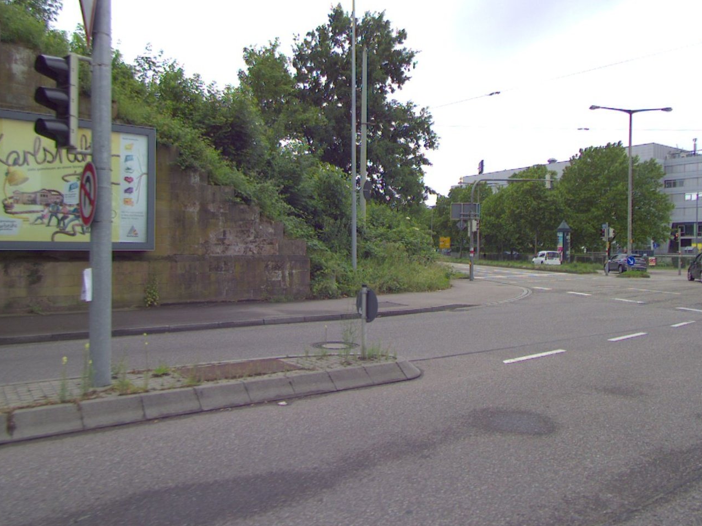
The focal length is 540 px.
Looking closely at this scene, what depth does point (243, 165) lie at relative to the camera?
57.4 feet

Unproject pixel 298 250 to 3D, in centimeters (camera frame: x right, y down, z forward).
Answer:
(-150, -34, 1538)

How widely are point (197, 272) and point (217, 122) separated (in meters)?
5.54

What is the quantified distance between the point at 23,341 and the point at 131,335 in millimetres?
1589

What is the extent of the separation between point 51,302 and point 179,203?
3628 millimetres

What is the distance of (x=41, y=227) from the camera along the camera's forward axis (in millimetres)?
11267

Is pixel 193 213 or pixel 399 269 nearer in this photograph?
pixel 193 213

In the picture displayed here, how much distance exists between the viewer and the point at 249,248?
14515 mm

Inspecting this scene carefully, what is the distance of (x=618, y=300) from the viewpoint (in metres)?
16.3

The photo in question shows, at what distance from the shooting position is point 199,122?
16236 millimetres

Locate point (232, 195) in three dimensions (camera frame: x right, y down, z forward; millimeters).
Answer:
(-3085, -1684, 13952)

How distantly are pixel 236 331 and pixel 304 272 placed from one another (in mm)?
5967

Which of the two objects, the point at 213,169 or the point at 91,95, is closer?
the point at 91,95

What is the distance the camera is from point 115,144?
12221 millimetres

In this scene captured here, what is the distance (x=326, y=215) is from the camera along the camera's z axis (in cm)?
1930

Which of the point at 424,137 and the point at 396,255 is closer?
the point at 396,255

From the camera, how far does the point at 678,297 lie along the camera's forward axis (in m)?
17.4

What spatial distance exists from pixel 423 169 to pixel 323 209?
2432 cm

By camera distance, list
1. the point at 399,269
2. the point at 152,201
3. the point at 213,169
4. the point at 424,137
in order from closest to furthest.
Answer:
the point at 152,201 → the point at 213,169 → the point at 399,269 → the point at 424,137

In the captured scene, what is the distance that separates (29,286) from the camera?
11.3 m

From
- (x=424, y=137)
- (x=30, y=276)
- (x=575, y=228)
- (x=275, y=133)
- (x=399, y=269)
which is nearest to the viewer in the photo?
(x=30, y=276)

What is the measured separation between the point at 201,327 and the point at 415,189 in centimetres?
3441

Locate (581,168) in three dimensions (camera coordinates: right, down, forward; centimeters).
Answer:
(3061, -1217, 7350)
